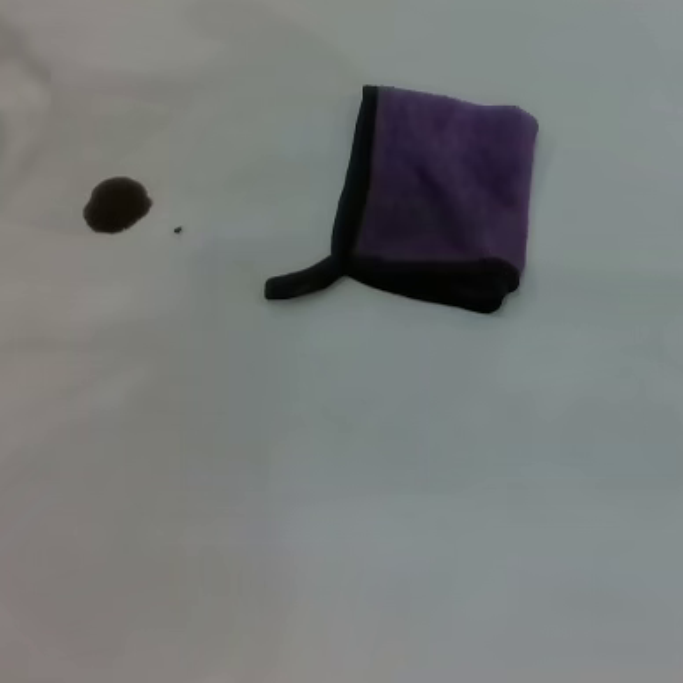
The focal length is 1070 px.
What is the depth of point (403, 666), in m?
0.461
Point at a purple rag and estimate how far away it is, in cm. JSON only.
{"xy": [433, 205], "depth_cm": 57.3}
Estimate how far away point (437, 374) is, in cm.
52.9
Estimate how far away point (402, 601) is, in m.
0.474
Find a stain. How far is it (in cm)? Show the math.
Position in the image: (117, 205)
Opposite edges: (85, 219), (145, 189)
Span in pixels = sqrt((145 - 85)^2 + (219 - 189)^2) = 67 px
Real span ≈ 3.5 cm
Depth = focal length * real span / span in pixels = 1070 * 3.5 / 67 = 55.9 cm
